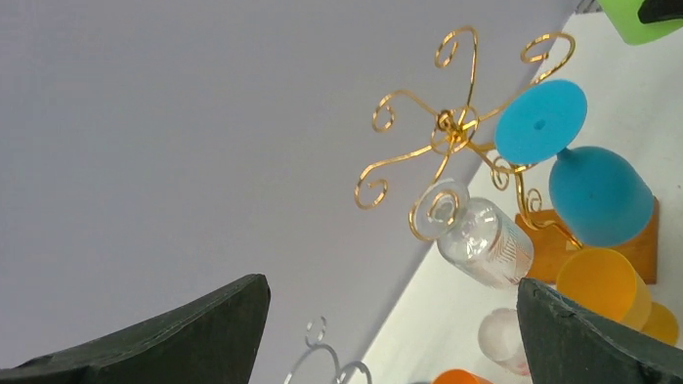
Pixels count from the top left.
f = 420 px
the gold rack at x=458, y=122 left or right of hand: Right.
